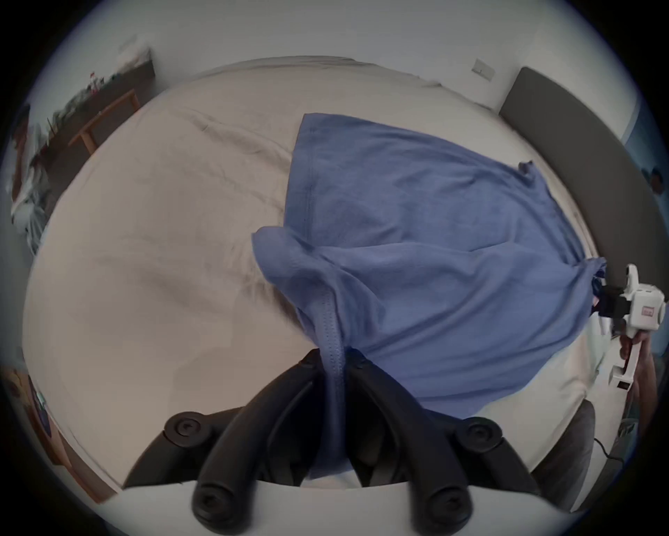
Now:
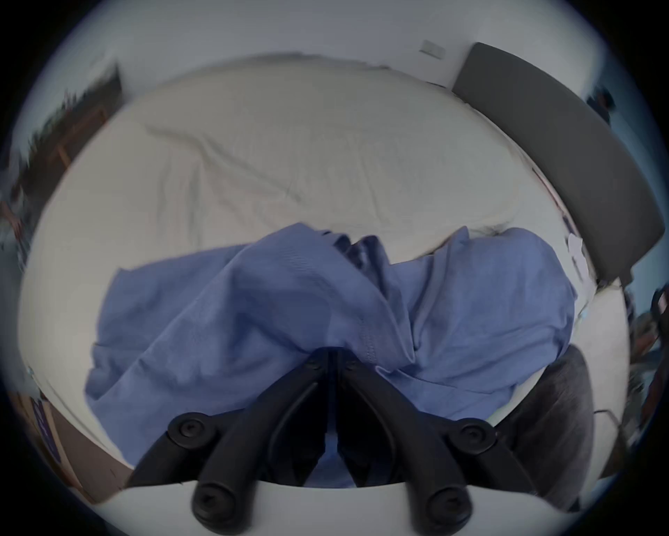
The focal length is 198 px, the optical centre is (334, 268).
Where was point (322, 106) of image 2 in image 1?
[437, 147]
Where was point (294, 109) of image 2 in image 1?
[413, 144]
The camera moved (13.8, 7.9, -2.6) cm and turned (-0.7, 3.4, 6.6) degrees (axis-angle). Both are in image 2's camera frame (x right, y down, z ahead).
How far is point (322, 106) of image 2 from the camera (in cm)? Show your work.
In image 1: (437, 147)
Lens distortion: too large to triangulate
Depth by eye ≈ 26.5 cm
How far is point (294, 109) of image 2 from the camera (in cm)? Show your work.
In image 1: (413, 144)
Lens distortion: too large to triangulate
Depth by eye ≈ 25.0 cm
